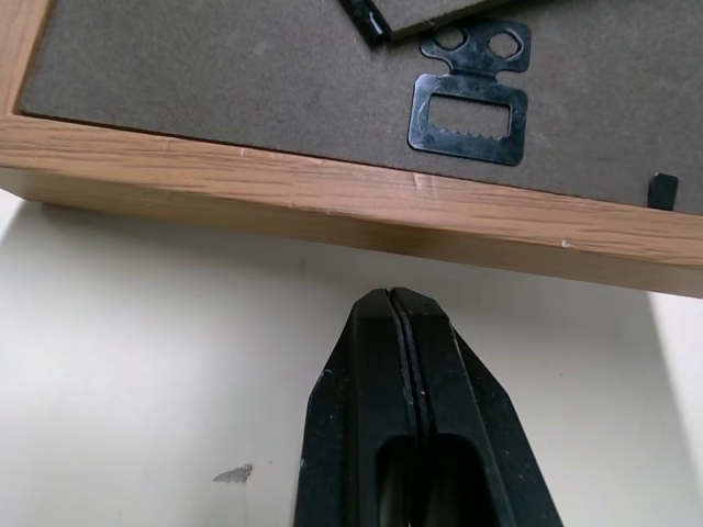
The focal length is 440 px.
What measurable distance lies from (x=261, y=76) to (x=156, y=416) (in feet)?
0.26

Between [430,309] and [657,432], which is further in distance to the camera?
[657,432]

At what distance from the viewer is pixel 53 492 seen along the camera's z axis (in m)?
0.09

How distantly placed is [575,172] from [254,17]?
0.252 feet

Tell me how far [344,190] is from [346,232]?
11 mm

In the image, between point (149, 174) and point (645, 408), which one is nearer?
point (149, 174)

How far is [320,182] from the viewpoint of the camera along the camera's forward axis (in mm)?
80

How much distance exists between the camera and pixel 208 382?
101 mm

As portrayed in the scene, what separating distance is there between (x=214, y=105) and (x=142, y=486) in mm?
84

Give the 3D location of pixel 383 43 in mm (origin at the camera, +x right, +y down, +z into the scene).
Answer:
(8, -48, 93)

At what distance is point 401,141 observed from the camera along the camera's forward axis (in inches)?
3.43

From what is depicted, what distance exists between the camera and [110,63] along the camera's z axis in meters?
0.09

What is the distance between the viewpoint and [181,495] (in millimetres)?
94

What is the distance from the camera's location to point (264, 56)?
9.2 centimetres

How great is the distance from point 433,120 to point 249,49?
0.137 ft

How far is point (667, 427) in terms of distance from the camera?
0.372 feet

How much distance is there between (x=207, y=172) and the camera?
0.08m

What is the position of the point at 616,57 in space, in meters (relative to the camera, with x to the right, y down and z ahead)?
(0.064, -0.049, 0.102)

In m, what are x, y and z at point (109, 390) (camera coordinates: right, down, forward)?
(-0.055, 0.029, 0.100)

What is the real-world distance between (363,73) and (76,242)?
0.08 meters
